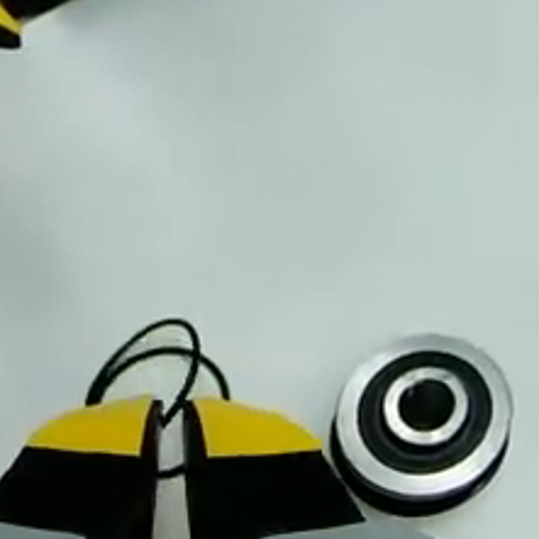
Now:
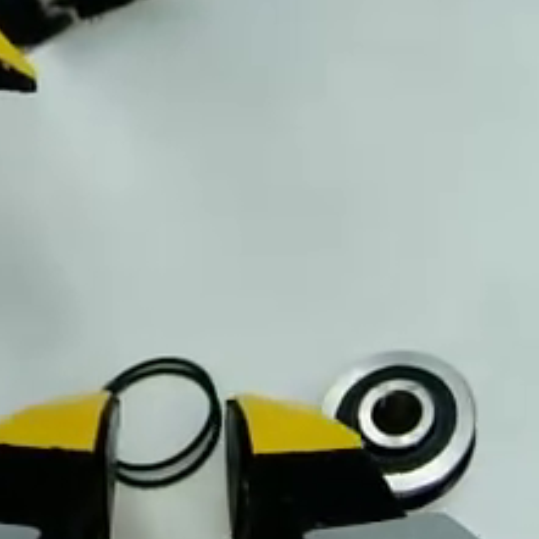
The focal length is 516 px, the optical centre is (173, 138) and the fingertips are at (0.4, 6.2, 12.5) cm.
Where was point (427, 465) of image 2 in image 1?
[461, 464]
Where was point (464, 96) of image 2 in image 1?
[484, 64]
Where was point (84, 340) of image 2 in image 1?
[84, 313]
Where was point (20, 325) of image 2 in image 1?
[17, 300]
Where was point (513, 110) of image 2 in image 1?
[536, 81]
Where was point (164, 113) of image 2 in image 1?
[170, 79]
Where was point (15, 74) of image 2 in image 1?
out of view
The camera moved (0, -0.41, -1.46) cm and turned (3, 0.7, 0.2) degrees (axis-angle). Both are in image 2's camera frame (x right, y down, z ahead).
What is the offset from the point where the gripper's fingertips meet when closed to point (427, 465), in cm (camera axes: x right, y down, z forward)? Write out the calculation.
Match in image 1: (461, 464)
Lens distortion: too large to triangulate
Depth: about 9.2 cm
Right of the camera: about 5.9 cm
Down from the camera: about 7.6 cm
From the fingertips = (right, down, depth) - fingertips = (5.9, 7.6, 9.2) - (0.4, 6.2, 12.5) = (5.5, 1.4, -3.3) cm
Would the fingertips close on that exact spot? no
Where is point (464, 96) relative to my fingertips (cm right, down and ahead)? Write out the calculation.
Match in image 1: (484, 64)
Lens distortion: too large to triangulate
Depth: about 23.9 cm
Right of the camera: about 15.2 cm
Down from the camera: about -2.2 cm
From the fingertips = (right, down, depth) - fingertips = (15.2, -2.2, 23.9) - (0.4, 6.2, 12.5) = (14.8, -8.4, 11.4) cm
Would the fingertips close on that exact spot? no
